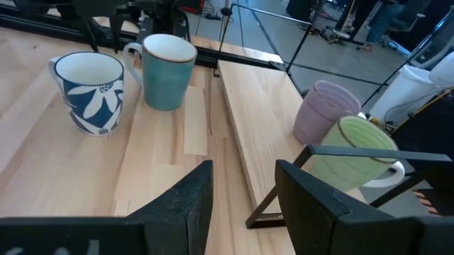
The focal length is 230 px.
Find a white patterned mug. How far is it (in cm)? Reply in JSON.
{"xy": [87, 73], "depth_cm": 34.7}
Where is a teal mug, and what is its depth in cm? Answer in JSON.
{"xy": [167, 52], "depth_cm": 40.0}
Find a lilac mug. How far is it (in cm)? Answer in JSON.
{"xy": [330, 103], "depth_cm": 36.3}
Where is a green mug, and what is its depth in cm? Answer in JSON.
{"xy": [349, 173], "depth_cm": 30.7}
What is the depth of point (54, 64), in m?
0.307
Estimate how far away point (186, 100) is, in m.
0.501
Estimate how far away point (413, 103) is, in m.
2.202
